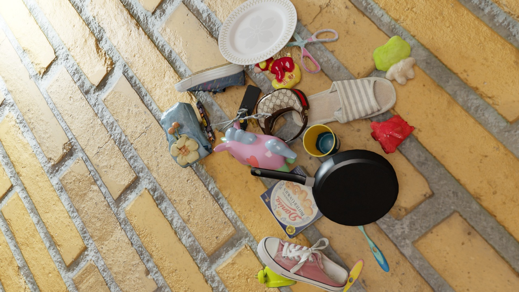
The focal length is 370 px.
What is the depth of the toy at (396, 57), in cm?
92.2
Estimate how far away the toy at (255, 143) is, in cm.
98.9
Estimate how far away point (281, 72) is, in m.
1.00
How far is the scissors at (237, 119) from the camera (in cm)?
100.6
